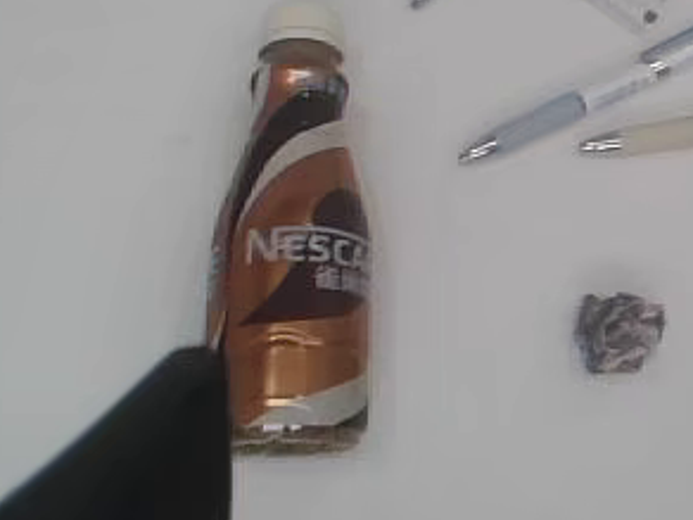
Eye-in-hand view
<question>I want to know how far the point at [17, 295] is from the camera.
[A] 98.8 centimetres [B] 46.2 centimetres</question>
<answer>B</answer>
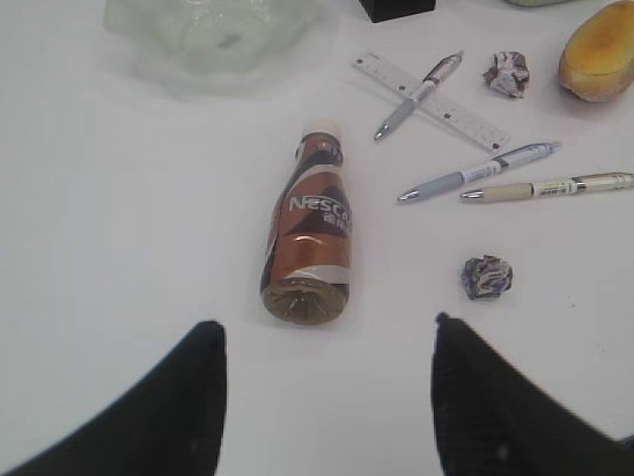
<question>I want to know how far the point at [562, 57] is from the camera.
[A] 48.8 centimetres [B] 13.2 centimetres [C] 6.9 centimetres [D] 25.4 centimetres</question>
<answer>A</answer>
